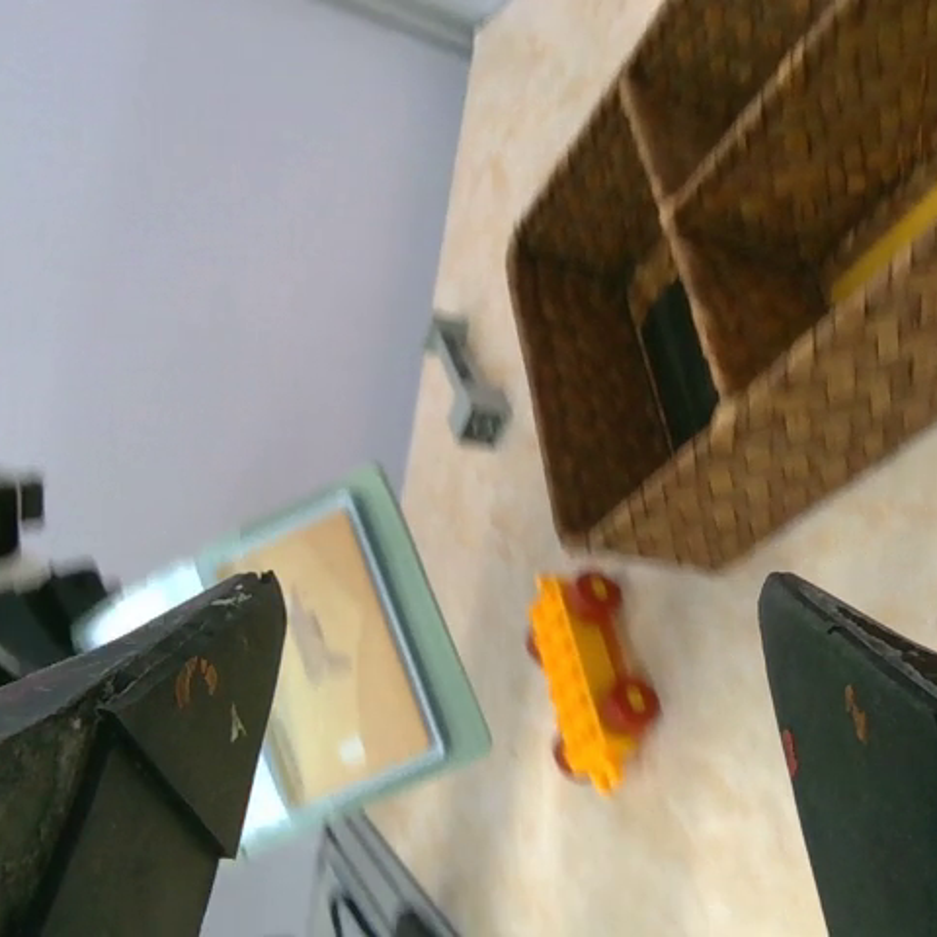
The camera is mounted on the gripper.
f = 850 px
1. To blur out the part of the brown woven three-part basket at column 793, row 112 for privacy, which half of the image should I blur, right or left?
Right.
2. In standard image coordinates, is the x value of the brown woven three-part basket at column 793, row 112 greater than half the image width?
Yes.
